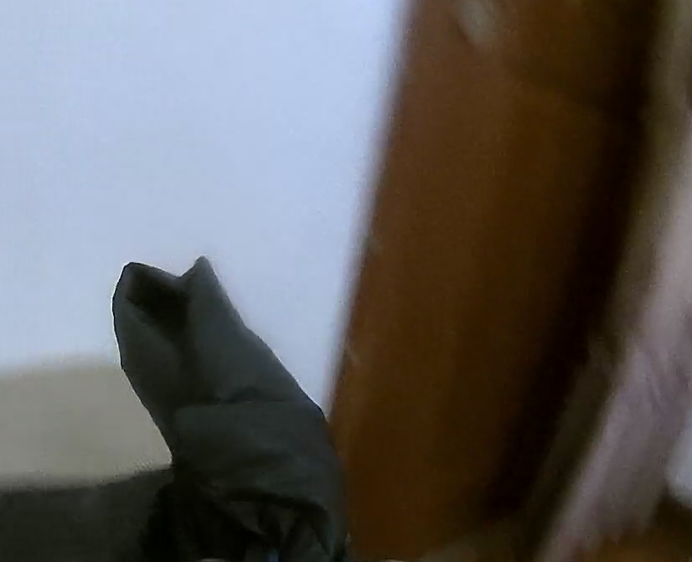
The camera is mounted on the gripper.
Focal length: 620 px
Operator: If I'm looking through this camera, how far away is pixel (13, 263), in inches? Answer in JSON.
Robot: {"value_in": 15.8}
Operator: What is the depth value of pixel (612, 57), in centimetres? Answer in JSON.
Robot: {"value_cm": 77.9}
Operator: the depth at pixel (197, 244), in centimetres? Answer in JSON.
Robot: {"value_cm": 50.5}
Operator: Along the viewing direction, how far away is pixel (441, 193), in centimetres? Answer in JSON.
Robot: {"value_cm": 67.0}
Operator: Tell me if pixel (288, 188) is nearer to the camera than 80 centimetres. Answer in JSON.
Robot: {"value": true}
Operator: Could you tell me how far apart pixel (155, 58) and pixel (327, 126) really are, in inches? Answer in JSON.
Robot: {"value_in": 6.8}
